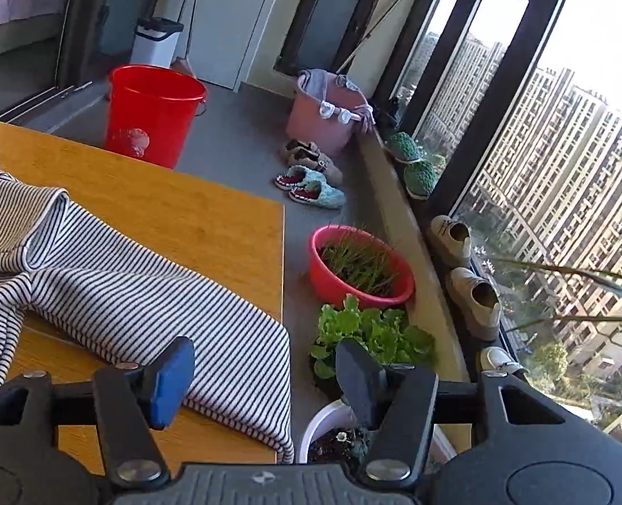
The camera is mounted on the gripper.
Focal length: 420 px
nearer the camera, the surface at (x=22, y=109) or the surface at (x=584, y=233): surface at (x=584, y=233)
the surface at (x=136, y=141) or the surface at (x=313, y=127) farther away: surface at (x=313, y=127)
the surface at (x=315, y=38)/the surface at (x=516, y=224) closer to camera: surface at (x=516, y=224)
